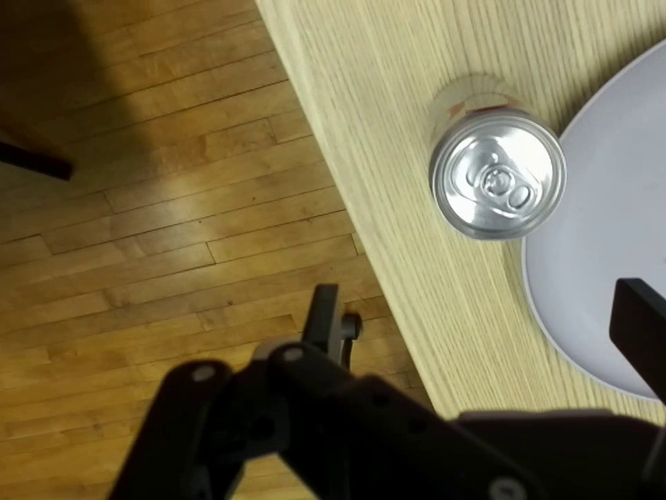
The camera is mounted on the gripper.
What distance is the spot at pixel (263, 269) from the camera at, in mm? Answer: 1278 millimetres.
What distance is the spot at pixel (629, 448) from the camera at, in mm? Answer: 84 millimetres.
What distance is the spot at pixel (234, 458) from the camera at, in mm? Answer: 115 millimetres.
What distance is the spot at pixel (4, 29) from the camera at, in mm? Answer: 1125 millimetres.
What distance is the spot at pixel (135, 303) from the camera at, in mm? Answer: 1387 millimetres.
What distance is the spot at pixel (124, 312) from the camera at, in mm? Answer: 1407 millimetres.
